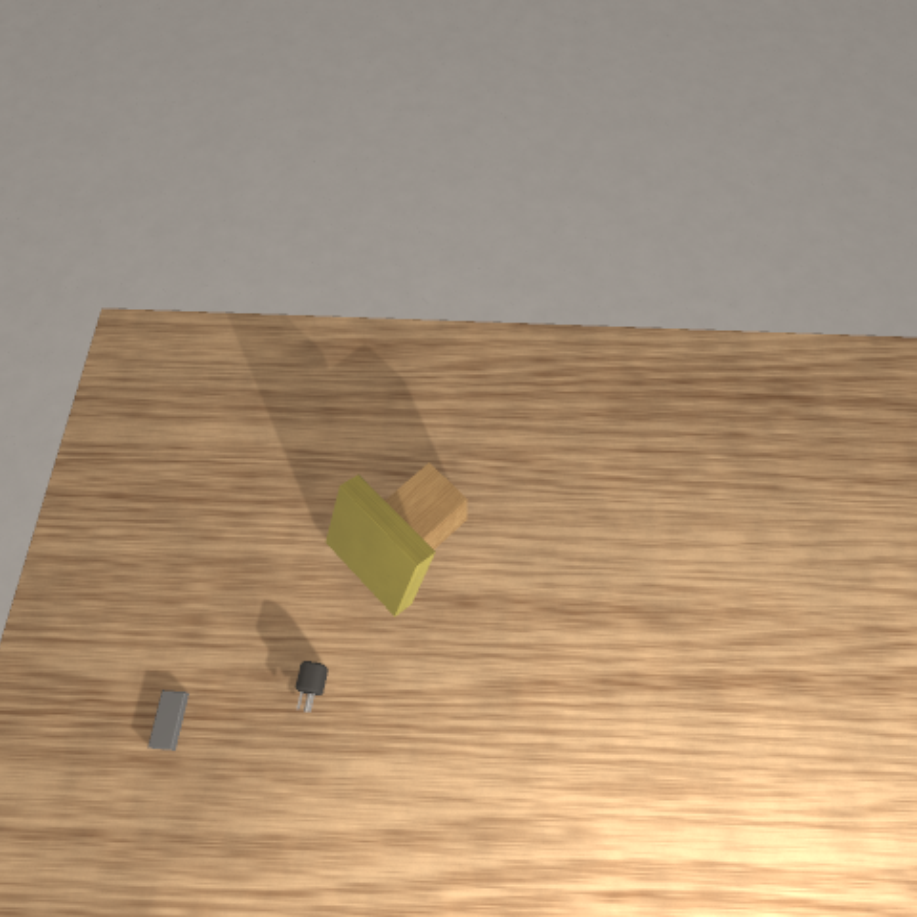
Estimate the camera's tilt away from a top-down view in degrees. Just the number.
25

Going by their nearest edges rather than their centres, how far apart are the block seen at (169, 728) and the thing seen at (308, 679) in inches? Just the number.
4.7

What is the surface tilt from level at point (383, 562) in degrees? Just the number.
68

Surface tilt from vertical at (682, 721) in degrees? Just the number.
90

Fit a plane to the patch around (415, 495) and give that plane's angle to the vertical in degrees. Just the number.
90

